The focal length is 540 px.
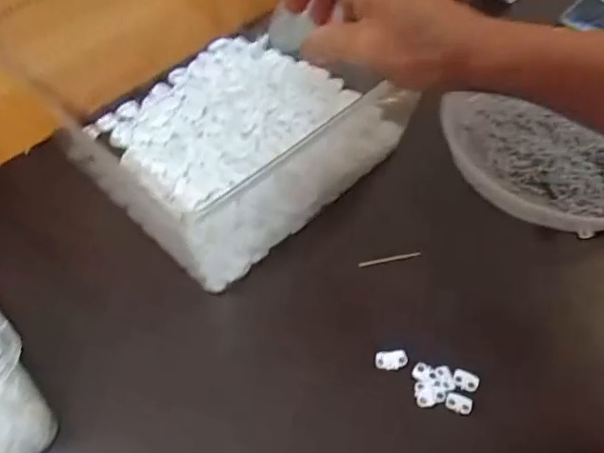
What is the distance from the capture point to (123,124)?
57.2 cm

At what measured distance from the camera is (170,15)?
0.712 meters

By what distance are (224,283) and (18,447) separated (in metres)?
0.186

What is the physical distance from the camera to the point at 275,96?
54.7 cm

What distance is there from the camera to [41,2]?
683mm

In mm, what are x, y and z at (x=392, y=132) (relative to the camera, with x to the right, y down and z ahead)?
(93, -96, 548)

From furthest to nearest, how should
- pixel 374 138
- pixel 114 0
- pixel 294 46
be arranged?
1. pixel 114 0
2. pixel 294 46
3. pixel 374 138

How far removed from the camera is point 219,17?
714mm

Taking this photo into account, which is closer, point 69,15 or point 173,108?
point 173,108

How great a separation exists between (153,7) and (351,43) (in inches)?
18.98

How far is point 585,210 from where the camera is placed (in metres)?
0.500

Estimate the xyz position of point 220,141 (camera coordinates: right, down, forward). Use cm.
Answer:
(-7.7, -8.1, 50.9)

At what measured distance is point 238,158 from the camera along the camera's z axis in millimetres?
495

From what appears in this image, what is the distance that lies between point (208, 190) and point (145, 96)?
185 mm

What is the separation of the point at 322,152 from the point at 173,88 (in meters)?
0.224

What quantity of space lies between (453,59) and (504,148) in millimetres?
295

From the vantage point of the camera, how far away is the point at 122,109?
1.933 feet

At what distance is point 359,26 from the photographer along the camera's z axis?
1.002 feet

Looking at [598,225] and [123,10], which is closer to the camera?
[598,225]

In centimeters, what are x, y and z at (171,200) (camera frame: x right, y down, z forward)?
(-11.9, -2.4, 49.2)

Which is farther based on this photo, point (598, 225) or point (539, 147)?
point (539, 147)

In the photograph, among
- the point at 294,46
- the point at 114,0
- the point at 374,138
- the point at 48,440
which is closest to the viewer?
the point at 48,440

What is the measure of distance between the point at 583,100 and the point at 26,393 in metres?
0.406
